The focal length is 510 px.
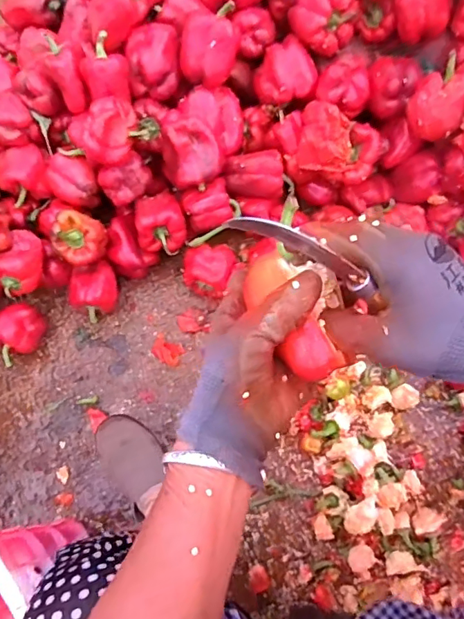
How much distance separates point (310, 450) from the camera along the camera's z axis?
77.7 cm

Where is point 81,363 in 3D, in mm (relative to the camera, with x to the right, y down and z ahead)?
(-256, 92, 859)

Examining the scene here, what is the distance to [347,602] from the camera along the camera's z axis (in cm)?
70.8

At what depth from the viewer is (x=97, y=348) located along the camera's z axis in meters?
0.869

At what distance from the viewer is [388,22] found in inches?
31.54

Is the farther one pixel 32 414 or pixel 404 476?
pixel 32 414

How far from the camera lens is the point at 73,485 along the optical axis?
795mm

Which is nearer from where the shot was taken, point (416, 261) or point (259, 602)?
point (416, 261)

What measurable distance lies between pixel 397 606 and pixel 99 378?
0.565 m

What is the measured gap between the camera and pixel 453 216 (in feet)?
2.595

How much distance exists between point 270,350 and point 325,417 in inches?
20.07

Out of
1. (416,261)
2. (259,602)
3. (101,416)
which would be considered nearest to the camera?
(416,261)

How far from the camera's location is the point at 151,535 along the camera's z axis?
0.290m

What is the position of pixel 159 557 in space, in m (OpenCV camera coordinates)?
(-0.041, 0.141, 0.283)

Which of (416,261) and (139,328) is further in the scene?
(139,328)

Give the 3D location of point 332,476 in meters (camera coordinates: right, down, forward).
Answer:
(0.156, 0.257, 0.768)

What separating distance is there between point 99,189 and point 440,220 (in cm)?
55.2

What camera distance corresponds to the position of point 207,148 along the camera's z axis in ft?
2.536

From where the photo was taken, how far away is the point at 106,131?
72.8 cm

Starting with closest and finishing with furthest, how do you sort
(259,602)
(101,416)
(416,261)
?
(416,261) → (259,602) → (101,416)

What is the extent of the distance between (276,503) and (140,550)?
525 millimetres

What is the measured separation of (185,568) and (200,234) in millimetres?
610

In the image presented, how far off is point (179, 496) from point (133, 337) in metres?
0.596
